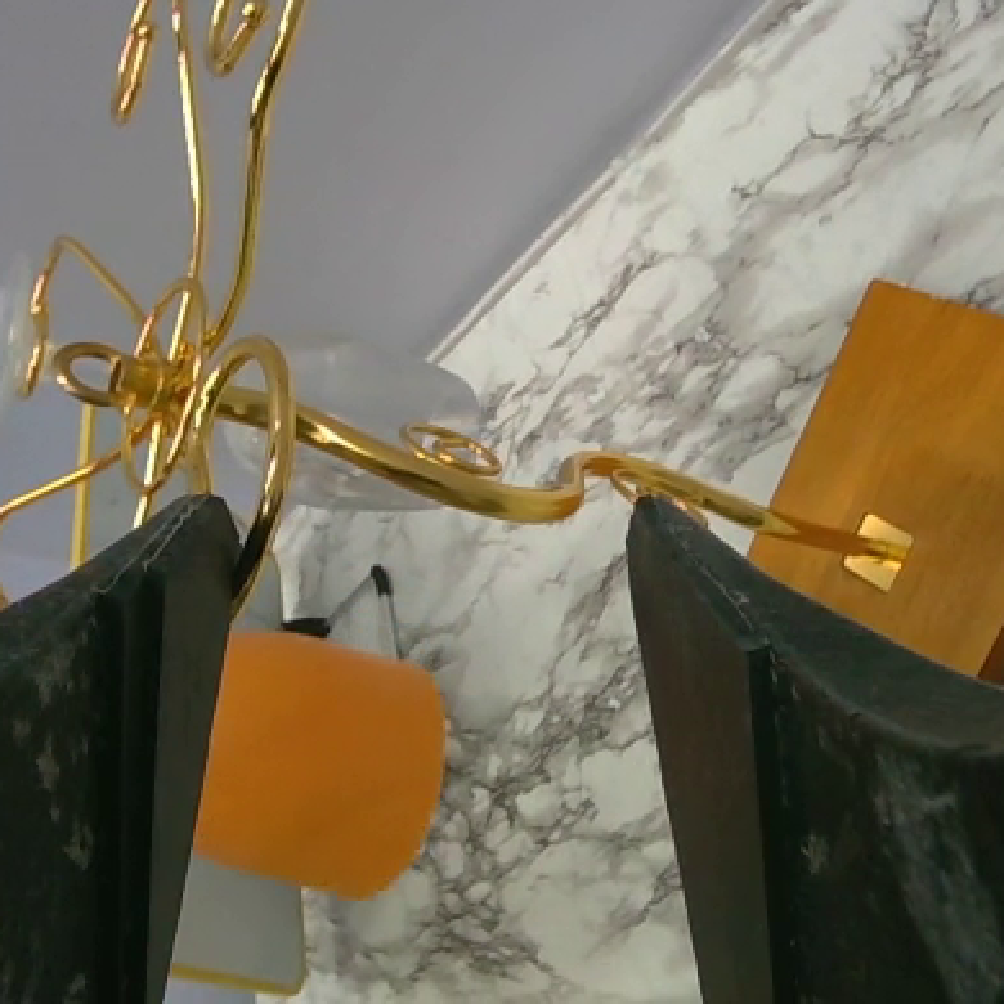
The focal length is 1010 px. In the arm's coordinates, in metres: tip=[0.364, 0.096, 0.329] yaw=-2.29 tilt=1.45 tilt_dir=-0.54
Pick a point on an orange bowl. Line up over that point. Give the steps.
Orange bowl: at (312, 760)
Where the gripper would land: right of the picture
Error right in the picture ≈ -0.178 m
Error up in the picture ≈ -0.007 m
Picture right, in the arm's axes = (cos(yaw), sin(yaw)) = (cos(-2.29), sin(-2.29)) = (-0.659, -0.752)
Picture up, in the arm's axes = (-sin(yaw), cos(yaw)) = (0.752, -0.659)
Move = error right × picture right + error up × picture up = -0.178 × (-0.659, -0.752) + (-0.007) × (0.752, -0.659) = (0.112, 0.138) m
Goal = tip + move = (0.364, 0.096) + (0.112, 0.138) = (0.476, 0.234) m
Distance to move = √(0.112² + 0.138²) = 0.178 m
Already lined up (within 0.02 m)? 0.178 ≥ 0.02, so no
